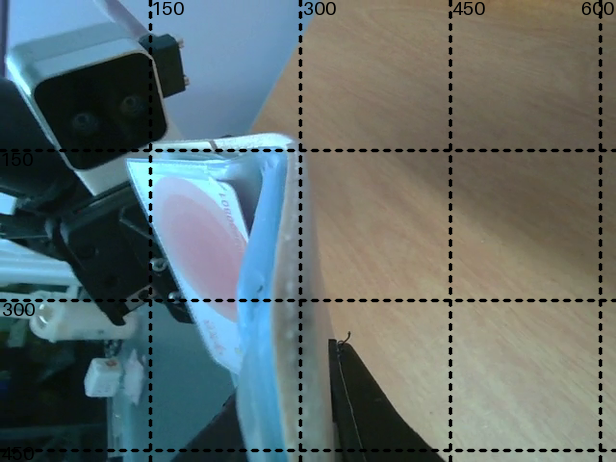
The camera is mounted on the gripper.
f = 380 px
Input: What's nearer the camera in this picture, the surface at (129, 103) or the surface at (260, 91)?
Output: the surface at (129, 103)
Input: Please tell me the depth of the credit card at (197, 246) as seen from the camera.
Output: approximately 12 centimetres
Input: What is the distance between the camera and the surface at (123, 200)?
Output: approximately 16 centimetres
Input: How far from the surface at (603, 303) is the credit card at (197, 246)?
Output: approximately 24 centimetres
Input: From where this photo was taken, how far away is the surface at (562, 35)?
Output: approximately 28 centimetres
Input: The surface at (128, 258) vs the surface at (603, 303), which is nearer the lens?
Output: the surface at (128, 258)
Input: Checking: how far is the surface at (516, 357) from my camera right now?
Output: approximately 25 centimetres
